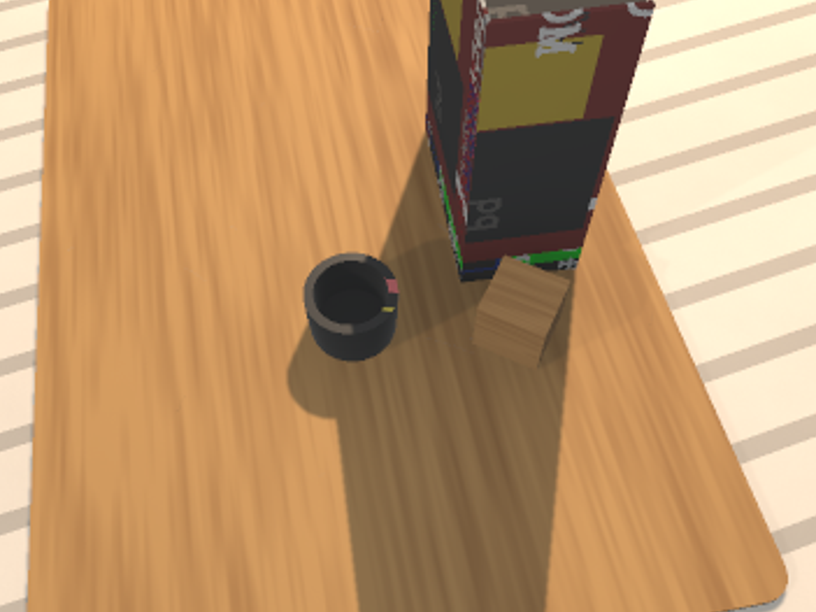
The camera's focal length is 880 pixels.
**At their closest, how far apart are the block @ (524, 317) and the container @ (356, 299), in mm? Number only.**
25

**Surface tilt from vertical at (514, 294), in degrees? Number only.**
90

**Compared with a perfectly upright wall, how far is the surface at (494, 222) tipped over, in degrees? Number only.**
0

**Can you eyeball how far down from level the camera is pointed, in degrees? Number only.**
59

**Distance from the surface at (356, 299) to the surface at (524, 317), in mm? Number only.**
59

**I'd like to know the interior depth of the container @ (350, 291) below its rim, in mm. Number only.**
17

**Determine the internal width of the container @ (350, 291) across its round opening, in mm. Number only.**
24

